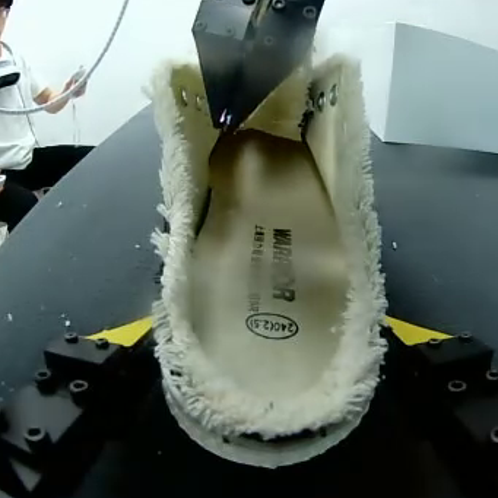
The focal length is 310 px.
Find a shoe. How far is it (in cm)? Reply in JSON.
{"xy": [270, 310], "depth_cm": 10.5}
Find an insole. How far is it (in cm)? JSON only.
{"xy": [270, 263], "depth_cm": 12.7}
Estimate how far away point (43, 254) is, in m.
0.161
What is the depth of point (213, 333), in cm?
9.2
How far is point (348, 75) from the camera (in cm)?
11.2
